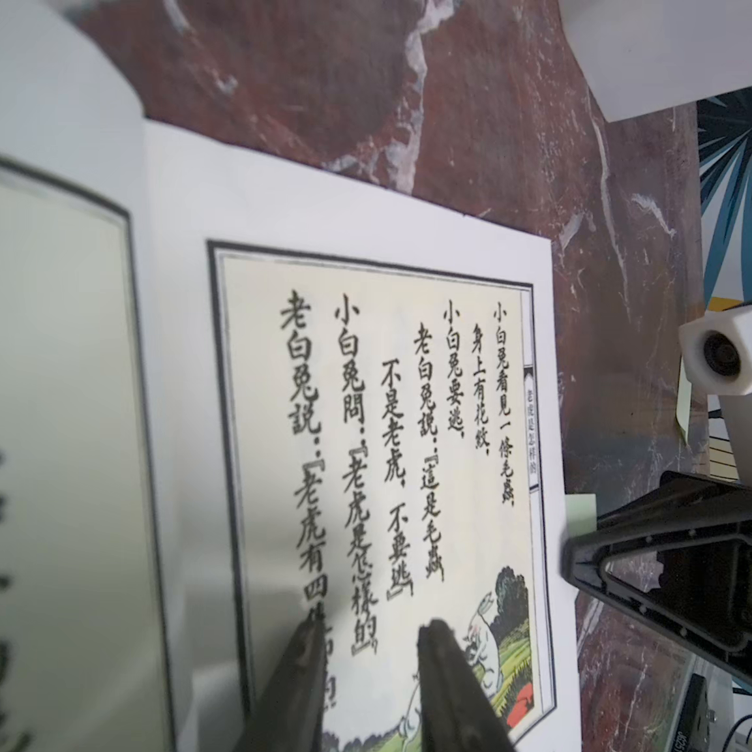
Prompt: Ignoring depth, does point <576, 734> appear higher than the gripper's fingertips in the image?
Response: No.

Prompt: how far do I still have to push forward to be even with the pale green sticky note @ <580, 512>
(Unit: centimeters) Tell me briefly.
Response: That'd be 8.9 centimetres.

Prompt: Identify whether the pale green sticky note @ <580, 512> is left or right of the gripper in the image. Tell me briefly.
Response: From what I can see, right.

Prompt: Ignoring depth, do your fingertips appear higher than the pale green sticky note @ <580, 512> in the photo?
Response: No.

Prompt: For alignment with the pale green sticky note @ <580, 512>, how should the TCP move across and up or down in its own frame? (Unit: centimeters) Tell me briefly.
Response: You'd move 9.4 centimetres to the right and 4.6 centimetres down.

